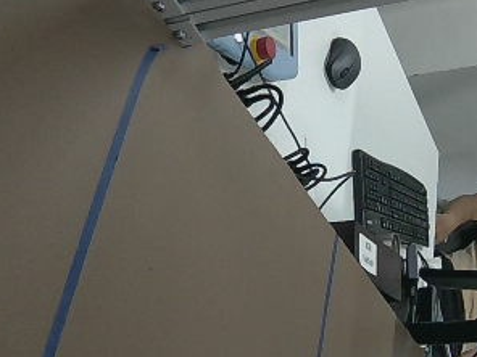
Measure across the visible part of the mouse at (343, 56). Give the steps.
True span ≈ 8.5 cm
Edge pixels: (343, 39), (343, 89)
Span in the image = 89 − 39 = 50 px
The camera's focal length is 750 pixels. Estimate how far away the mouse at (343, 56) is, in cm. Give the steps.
Distance from the camera = focal length × true span / span in the image = 750 × 8.5 / 50 = 127.5 cm
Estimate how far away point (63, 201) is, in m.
0.479
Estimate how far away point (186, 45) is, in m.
0.619
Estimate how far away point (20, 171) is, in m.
0.448
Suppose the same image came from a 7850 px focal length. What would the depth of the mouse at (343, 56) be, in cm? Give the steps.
Distance from the camera = focal length × true span / span in the image = 7850 × 8.5 / 50 = 1334.5 cm
